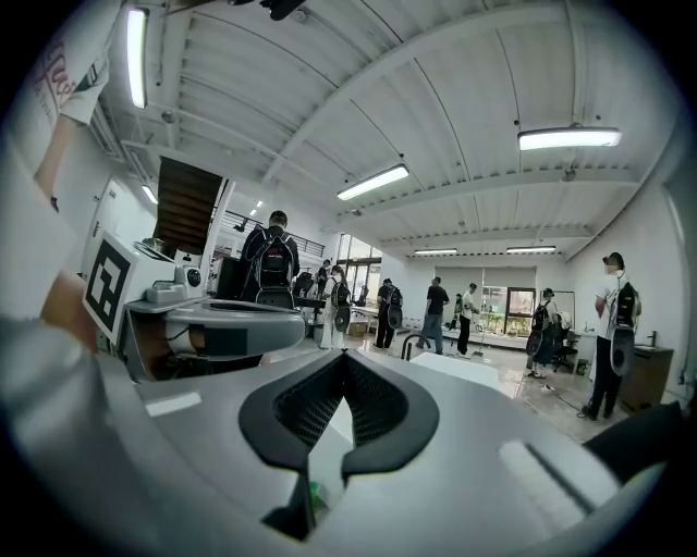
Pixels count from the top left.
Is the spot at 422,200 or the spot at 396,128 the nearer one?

the spot at 396,128

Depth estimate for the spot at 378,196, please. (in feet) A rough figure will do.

9 feet

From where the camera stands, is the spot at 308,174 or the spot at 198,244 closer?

the spot at 308,174

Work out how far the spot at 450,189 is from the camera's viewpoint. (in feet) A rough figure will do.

7 feet

